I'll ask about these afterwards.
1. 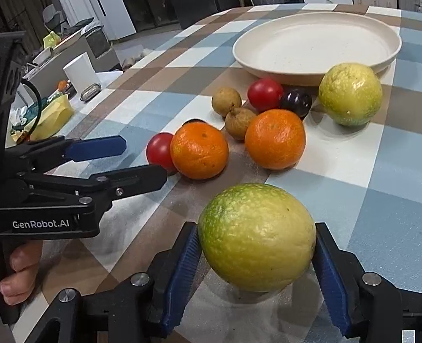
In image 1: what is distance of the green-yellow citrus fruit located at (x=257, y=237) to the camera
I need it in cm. Its depth is about 9.6 centimeters.
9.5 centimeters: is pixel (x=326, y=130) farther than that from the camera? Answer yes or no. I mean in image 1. yes
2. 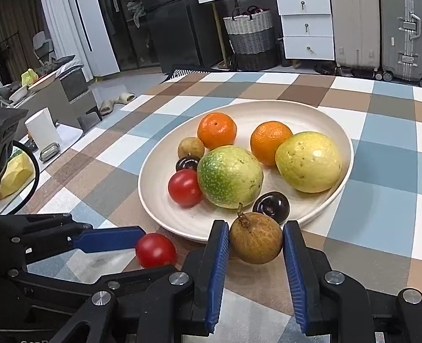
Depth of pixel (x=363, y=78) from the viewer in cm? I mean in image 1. I'd say 15.9 centimeters.
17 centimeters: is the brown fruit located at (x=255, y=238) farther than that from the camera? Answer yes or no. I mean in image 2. no
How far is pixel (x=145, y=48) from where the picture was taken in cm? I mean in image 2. Its depth is about 262.5 centimeters.
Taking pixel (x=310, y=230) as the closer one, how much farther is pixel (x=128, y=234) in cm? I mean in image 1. It's 10.1 centimeters deeper.
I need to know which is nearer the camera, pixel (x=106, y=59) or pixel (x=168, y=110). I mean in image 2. That would be pixel (x=168, y=110).
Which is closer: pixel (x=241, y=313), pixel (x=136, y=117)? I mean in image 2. It looks like pixel (x=241, y=313) is nearer.
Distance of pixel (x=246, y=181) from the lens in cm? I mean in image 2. Looks like 20.1 centimeters.
